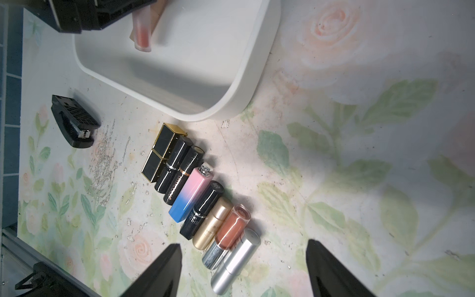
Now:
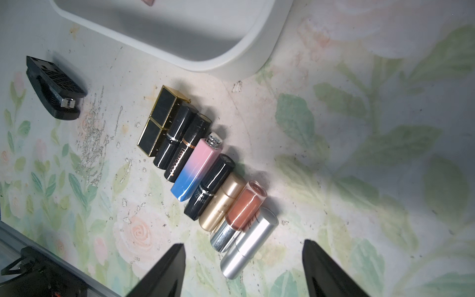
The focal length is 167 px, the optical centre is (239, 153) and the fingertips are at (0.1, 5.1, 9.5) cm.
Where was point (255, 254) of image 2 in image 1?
[241, 271]
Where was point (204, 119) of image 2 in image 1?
[197, 151]
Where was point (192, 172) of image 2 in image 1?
[187, 196]
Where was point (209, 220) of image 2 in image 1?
[201, 240]
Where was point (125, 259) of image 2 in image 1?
[127, 275]
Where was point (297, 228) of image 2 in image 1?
[278, 248]
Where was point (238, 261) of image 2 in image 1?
[225, 278]
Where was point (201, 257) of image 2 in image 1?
[195, 274]
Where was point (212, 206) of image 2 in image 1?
[204, 227]
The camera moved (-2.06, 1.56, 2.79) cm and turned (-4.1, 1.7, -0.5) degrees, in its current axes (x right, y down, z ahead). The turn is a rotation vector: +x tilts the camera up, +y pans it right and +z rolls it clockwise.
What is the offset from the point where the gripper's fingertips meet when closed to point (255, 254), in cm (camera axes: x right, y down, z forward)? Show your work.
In image 1: (241, 271)
Lens distortion: small
Without the rotation = (241, 271) rotated by (4.1, -1.7, 0.5) degrees = (235, 254)
Parallax in x = 235 - 255 = -20 px
Pixels from centre = 235 - 239 = -4 px
Depth = (focal length * move right - pixels from centre * move ahead) / parallax = (167 * (-2.06) - (-4) * 2.79) / (-20) = (-344.02 - (-11.16)) / (-20) = -332.86 / (-20) = 16.6 cm
Right of the camera ≈ 1.5 cm
Down from the camera ≈ 9.3 cm
Offset = (right, down, depth) - fingertips = (1.5, 9.3, 16.6) - (0.1, 5.1, 9.5) = (1.4, 4.2, 7.1) cm
Between the fingers? no
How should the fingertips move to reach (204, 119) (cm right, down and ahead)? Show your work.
In image 1: (197, 151)
Lens distortion: small, but non-square pixels can throw off triangulation
Depth ≈ 17.4 cm
Right of the camera ≈ -3.7 cm
Down from the camera ≈ -3.4 cm
Offset = (right, down, depth) - fingertips = (-3.7, -3.4, 17.4) - (0.1, 5.1, 9.5) = (-3.8, -8.5, 7.9) cm
Between the fingers? no
